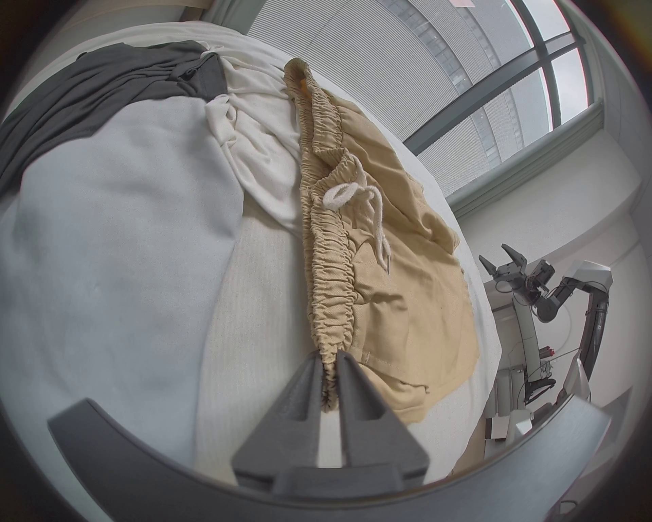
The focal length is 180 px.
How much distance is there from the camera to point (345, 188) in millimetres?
119

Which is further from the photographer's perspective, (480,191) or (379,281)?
(480,191)

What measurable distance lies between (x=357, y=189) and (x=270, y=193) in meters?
0.063

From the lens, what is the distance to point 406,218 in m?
0.200

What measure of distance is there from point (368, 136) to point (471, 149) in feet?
5.611

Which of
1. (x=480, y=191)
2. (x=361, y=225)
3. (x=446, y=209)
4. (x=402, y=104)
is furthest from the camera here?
(x=480, y=191)

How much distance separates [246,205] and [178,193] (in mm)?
44

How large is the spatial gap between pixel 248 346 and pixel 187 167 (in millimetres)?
106

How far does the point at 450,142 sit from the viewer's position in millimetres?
1045

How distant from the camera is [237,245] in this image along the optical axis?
0.098 metres

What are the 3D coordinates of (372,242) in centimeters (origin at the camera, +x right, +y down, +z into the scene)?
(3.6, -1.5, 13.5)

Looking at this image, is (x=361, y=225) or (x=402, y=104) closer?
(x=361, y=225)

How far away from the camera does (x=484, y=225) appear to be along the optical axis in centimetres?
146.4

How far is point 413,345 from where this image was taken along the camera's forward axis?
0.148 meters

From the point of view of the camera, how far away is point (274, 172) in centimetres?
11.6

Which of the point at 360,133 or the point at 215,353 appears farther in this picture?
the point at 360,133

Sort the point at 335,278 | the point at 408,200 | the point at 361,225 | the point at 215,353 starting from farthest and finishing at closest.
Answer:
the point at 408,200 > the point at 361,225 > the point at 335,278 > the point at 215,353

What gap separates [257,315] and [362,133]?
0.174m

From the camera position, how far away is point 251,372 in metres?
0.074

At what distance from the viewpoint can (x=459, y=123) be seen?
2.943 feet

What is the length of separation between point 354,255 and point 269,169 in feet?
0.279

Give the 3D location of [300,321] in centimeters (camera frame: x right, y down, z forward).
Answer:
(-1.6, 3.7, 10.3)

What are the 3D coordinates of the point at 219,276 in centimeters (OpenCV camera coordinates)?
(-5.5, 0.8, 8.2)
